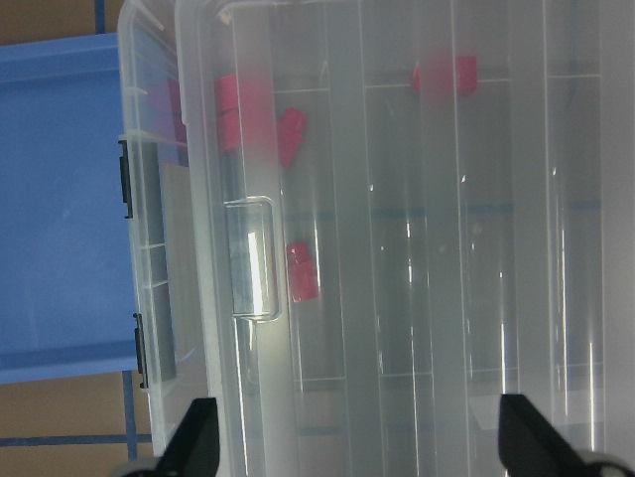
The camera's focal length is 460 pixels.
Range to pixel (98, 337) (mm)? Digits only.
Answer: 490
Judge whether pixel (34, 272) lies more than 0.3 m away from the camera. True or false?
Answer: true
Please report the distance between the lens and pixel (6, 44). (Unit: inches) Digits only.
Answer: 18.2
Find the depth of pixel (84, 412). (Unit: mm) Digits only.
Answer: 497
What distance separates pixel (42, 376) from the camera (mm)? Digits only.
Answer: 471
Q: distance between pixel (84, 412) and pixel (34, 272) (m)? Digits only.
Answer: 0.160
